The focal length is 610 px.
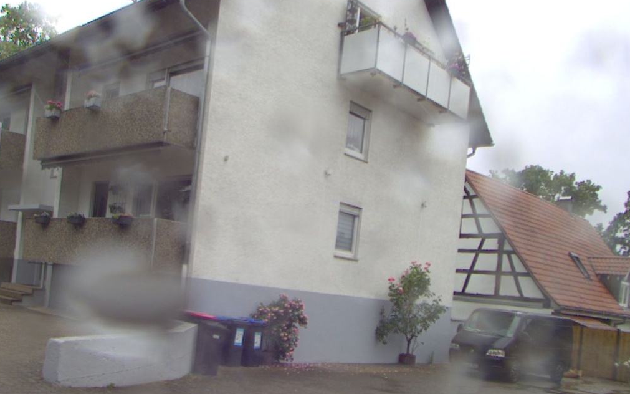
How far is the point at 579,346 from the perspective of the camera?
24.8m

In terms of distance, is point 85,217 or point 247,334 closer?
point 247,334

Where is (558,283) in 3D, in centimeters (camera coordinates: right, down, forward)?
(1063, 374, 2799)

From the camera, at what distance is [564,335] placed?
20.5 m

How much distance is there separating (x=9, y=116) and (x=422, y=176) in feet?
49.5

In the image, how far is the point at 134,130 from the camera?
13828 mm

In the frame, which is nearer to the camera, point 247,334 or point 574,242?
point 247,334

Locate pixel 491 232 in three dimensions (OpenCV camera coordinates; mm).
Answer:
(7906, 1600, 28673)

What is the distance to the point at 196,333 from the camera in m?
11.1

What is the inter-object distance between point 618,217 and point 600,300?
40956mm

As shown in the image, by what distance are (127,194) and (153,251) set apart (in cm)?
408

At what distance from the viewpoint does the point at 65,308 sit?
17515 millimetres

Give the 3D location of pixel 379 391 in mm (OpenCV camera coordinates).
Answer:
(1348, 3904, 12643)

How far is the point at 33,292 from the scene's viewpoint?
55.9 feet

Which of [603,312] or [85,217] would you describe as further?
[603,312]

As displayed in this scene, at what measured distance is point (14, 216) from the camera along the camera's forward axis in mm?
20871

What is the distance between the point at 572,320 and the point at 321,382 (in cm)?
1649

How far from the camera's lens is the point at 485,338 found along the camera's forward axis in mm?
18726

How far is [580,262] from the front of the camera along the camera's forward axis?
107 feet

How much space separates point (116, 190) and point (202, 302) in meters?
4.98

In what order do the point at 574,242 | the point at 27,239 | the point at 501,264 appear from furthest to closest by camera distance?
the point at 574,242 > the point at 501,264 > the point at 27,239

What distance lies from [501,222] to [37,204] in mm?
19475

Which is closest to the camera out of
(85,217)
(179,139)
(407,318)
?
(179,139)
